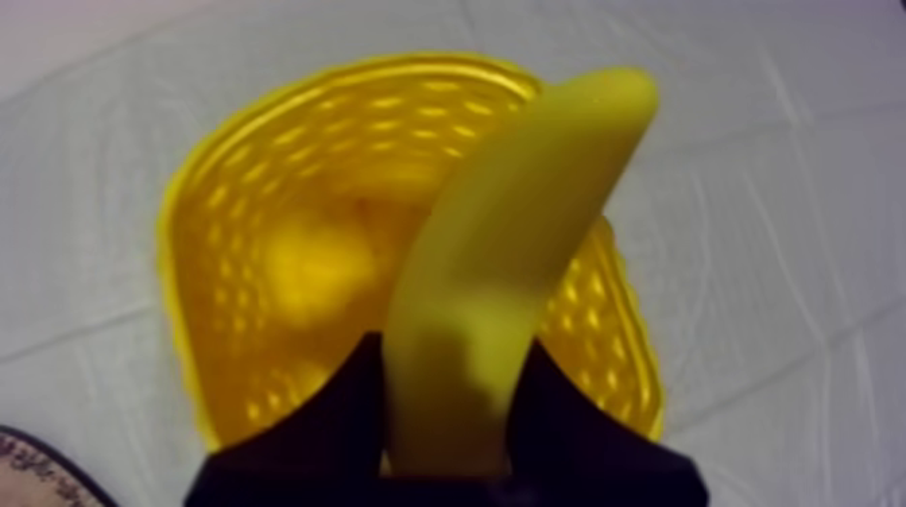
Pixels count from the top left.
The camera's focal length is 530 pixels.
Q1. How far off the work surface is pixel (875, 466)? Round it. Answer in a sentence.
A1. Its height is 0 cm.

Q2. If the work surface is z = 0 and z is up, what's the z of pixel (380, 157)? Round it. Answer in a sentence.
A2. It's 2 cm up.

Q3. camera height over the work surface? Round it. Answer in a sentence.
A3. The camera is at 30 cm.

